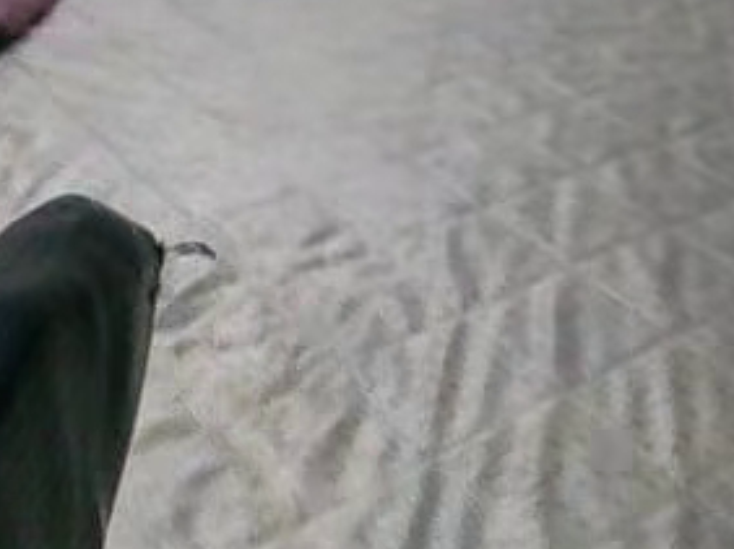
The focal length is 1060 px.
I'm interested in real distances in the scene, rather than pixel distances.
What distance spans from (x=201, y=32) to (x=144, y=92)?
0.447ft

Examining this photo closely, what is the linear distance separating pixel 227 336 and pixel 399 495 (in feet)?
0.57

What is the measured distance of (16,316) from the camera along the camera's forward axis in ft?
0.25

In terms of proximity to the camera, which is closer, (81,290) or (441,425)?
(81,290)

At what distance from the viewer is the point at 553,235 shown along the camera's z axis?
2.538 ft

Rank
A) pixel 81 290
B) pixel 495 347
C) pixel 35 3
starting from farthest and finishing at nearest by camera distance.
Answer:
pixel 35 3, pixel 495 347, pixel 81 290

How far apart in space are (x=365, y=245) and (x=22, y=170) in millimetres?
303

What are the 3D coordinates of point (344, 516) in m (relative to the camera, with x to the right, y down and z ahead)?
(-0.011, 0.128, 0.573)

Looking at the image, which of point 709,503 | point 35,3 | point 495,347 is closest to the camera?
point 709,503

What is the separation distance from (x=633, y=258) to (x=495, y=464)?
22.6 cm

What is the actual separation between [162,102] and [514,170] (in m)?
0.33

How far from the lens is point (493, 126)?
90.9 centimetres

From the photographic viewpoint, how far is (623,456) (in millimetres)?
601

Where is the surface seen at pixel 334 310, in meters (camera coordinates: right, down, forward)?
(-0.021, 0.024, 0.711)

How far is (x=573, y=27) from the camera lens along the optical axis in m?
1.08

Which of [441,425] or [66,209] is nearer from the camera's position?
[66,209]

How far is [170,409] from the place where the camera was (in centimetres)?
64.2

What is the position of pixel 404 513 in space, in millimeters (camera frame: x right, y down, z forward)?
(21, 127, 573)

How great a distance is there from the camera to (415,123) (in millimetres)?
916

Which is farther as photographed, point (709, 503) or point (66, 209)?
point (709, 503)

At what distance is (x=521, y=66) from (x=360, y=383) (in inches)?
18.30

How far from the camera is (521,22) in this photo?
1090 mm

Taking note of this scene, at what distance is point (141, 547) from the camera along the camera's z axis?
1.843 feet
